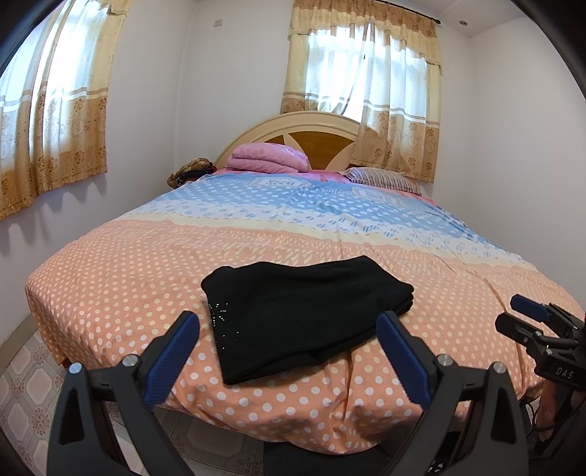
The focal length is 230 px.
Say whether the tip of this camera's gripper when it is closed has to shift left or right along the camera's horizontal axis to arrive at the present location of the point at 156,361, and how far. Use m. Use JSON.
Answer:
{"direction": "left", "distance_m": 0.047}

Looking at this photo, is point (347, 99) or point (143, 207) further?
point (347, 99)

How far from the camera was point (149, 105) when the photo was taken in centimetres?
138.3

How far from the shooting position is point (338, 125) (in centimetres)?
169.5

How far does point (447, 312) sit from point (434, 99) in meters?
2.239

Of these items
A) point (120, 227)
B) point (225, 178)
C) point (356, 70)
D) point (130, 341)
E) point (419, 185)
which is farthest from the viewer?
point (419, 185)

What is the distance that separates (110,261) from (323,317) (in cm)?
44.1

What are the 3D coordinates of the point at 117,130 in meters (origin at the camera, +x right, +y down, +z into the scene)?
(-1.252, -0.887, 1.130)

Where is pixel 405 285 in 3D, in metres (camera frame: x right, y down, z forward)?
(0.181, 0.055, 0.301)

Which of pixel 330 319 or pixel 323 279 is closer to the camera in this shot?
pixel 330 319

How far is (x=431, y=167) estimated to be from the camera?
170.8cm

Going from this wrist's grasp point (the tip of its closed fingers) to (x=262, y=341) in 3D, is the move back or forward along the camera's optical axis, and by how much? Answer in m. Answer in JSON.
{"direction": "forward", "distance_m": 0.093}

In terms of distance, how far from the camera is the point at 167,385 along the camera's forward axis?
6.7 centimetres

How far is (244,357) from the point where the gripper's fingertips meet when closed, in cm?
11.6

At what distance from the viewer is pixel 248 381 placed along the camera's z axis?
0.213m

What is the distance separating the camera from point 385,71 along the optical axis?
1.370 m

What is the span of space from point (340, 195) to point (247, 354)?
0.982 m

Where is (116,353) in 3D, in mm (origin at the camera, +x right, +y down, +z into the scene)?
(-225, 137, 209)

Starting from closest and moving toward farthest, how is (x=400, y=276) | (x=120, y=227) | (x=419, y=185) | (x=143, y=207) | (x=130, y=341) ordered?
(x=130, y=341) → (x=400, y=276) → (x=120, y=227) → (x=143, y=207) → (x=419, y=185)

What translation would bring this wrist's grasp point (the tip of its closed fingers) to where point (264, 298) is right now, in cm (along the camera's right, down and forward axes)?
(-2.8, 2.9, 15.6)

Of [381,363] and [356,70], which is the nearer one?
[381,363]

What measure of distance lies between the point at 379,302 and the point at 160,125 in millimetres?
2263

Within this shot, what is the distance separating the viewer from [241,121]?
1.815m

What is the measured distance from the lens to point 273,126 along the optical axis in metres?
1.778

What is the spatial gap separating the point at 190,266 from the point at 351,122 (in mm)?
1859

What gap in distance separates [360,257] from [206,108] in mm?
2185

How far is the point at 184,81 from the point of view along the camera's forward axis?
165.1cm
